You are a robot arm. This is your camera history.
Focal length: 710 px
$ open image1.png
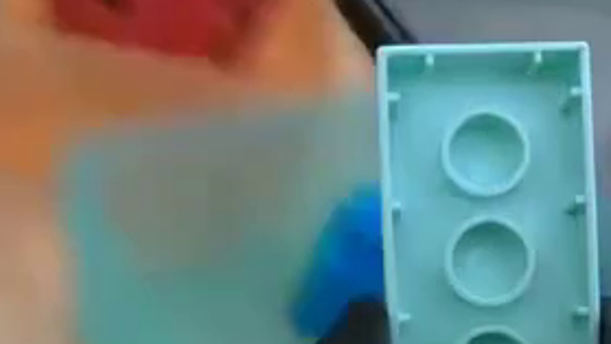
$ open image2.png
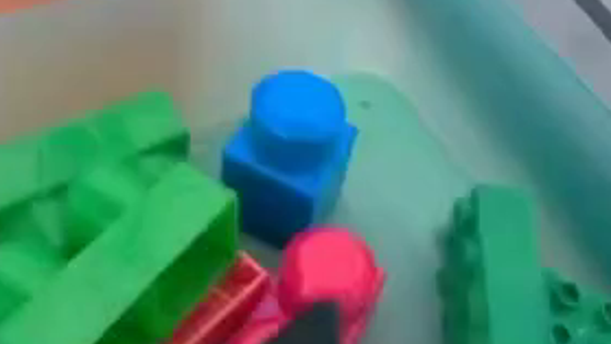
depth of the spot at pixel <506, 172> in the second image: 26 cm
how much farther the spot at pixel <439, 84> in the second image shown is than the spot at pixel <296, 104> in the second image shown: 8 cm
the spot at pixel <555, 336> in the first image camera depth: 10 cm
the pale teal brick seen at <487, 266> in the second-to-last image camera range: 10 cm
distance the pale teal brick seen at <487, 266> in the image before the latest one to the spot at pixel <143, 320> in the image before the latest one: 12 cm
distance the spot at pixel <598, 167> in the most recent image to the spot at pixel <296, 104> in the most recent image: 10 cm
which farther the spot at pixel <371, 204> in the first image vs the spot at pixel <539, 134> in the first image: the spot at pixel <371, 204> in the first image
